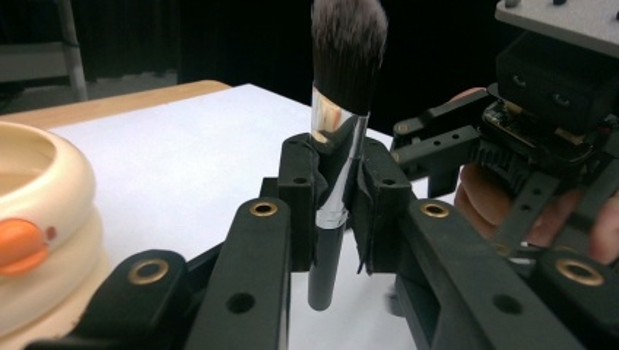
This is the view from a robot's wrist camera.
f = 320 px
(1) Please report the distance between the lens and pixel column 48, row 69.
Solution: 146.0 cm
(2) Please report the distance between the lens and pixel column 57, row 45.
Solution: 144.0 cm
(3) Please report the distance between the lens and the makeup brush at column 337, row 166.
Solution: 9.9 cm
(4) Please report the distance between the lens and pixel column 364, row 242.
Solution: 8.8 cm
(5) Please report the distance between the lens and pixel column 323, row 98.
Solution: 9.1 cm
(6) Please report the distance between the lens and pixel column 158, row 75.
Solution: 242.5 cm
